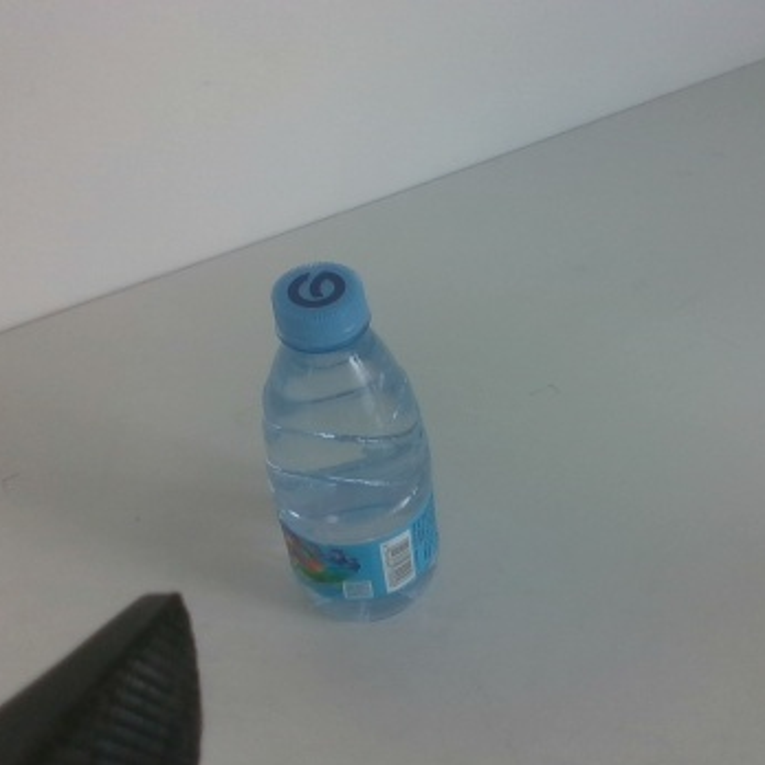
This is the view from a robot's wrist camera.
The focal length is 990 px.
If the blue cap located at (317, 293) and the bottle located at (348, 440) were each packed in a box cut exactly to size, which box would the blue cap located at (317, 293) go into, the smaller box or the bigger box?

the smaller box

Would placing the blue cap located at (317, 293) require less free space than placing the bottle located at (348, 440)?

yes

